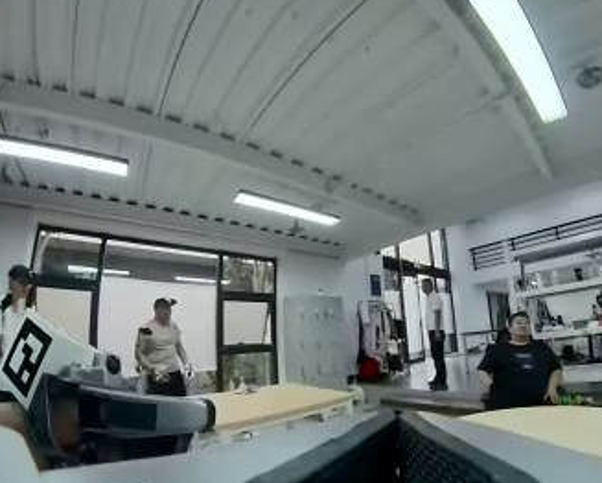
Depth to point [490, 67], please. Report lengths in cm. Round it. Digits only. 131
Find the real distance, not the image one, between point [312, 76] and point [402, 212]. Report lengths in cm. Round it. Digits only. 232
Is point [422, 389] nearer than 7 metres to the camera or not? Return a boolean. True
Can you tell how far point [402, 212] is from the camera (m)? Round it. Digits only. 3.62
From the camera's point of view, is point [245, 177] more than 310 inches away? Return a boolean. False
